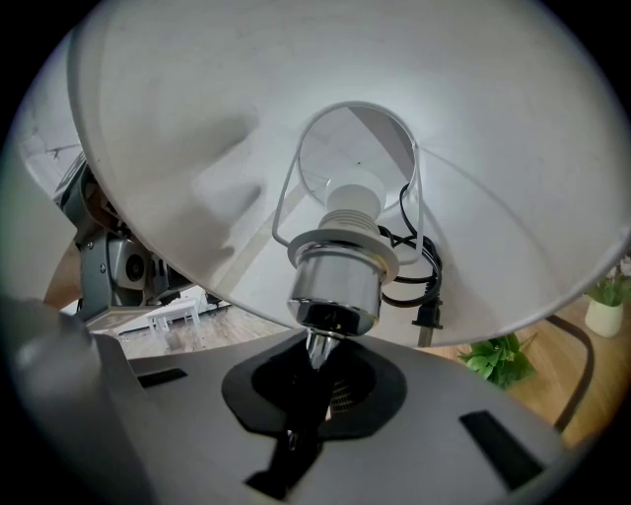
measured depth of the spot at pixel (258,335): 2.49 m.
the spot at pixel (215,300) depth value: 4.71 m.
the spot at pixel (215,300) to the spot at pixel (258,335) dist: 3.43 m.
